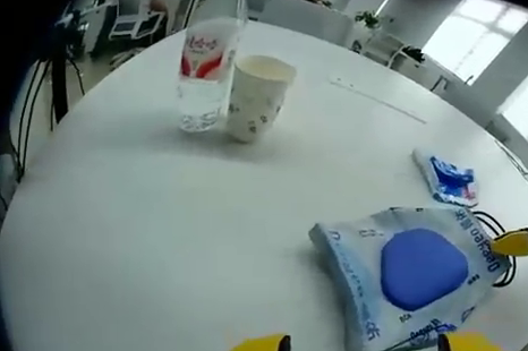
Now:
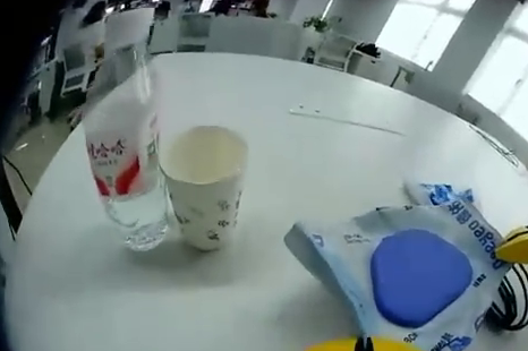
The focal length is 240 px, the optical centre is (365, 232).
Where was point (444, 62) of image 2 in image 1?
[484, 79]
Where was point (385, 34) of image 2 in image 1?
[433, 42]
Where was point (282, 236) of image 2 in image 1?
[303, 150]
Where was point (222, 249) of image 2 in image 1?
[255, 144]
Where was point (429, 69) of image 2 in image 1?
[469, 83]
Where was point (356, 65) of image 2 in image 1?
[399, 65]
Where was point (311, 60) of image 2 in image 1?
[356, 51]
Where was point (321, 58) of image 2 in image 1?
[366, 52]
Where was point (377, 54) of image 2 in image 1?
[422, 60]
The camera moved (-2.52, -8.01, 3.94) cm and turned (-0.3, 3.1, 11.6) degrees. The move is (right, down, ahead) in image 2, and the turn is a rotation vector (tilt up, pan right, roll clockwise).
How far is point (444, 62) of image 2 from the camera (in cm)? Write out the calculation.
In image 1: (484, 79)
Lens distortion: too large to triangulate
Estimated depth ~ 248.3 cm
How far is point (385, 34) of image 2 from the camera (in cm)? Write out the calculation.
In image 1: (433, 42)
Lens distortion: too large to triangulate
Estimated depth ~ 326.7 cm
